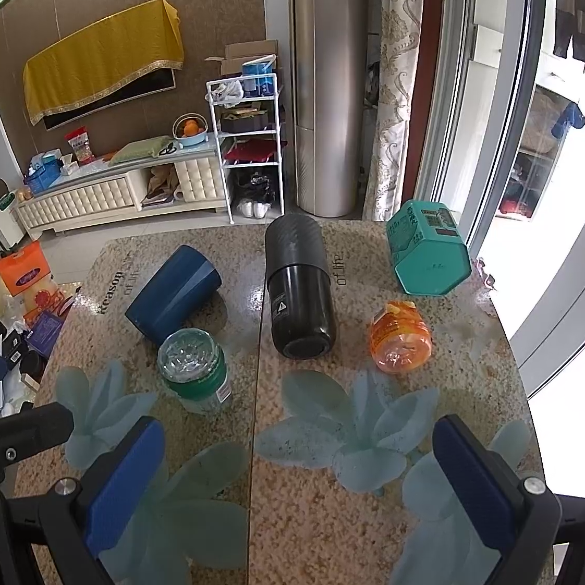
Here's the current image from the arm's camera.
If I'm facing the camera, should I look to my left or right of the orange bottle seen at (400, 337) to find the black flask seen at (296, 257)?
[A] right
[B] left
A
In a left-right flipped copy of this picture, which side would the orange bottle seen at (400, 337) be on relative to the blue cup seen at (189, 278), right or left?
[A] right
[B] left
B
